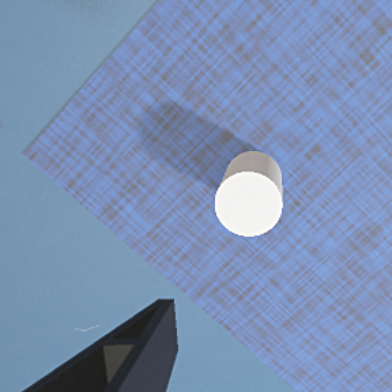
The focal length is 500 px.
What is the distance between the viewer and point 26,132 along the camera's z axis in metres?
0.273

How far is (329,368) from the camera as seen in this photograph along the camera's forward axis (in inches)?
11.13

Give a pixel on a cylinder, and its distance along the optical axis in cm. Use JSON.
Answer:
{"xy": [249, 195], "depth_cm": 21.5}

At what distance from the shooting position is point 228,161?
0.258 metres

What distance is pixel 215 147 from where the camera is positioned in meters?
0.257

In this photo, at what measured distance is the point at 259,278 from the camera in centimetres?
27.3

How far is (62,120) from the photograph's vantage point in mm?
266

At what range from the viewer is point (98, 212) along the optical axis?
27.7 cm
